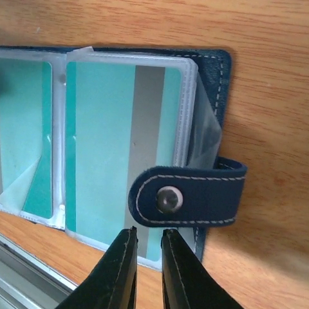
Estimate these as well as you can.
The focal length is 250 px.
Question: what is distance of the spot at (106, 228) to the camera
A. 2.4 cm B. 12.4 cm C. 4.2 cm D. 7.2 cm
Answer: B

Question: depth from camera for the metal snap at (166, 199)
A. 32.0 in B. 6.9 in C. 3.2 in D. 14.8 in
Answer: C

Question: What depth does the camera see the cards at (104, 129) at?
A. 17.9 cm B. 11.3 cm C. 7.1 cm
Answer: B

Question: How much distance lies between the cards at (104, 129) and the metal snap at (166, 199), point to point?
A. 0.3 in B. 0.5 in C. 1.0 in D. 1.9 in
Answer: D

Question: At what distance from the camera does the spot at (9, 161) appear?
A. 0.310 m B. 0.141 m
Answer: B

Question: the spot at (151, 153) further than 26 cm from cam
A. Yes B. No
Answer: B

